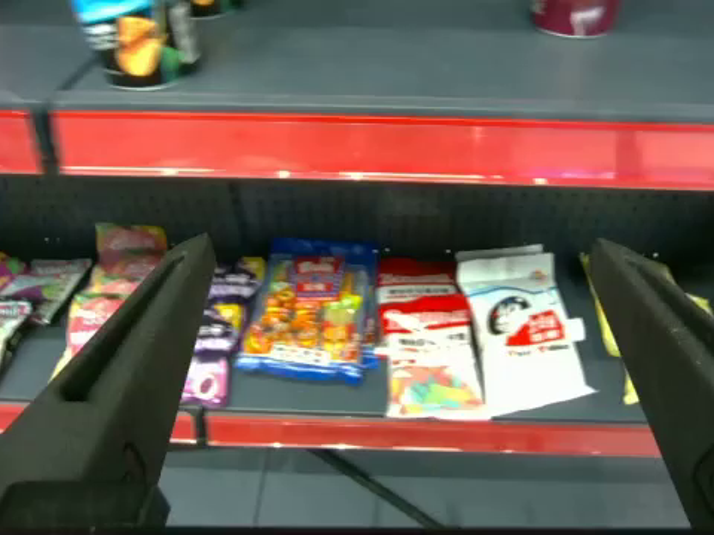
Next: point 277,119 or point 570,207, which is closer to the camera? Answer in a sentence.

That's point 277,119.

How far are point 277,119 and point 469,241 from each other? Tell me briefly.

Just about 51 centimeters.

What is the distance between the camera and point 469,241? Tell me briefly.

Looks like 76 centimeters.

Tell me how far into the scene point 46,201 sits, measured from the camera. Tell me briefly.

Maybe 76 centimeters.

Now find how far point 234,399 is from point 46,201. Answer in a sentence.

My estimate is 45 centimeters.

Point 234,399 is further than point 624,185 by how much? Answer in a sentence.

Point 234,399 is farther by 31 centimeters.

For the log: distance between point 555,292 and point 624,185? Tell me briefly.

Around 39 centimeters, point to point.

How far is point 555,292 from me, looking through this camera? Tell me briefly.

Roughly 66 centimeters from the viewpoint.

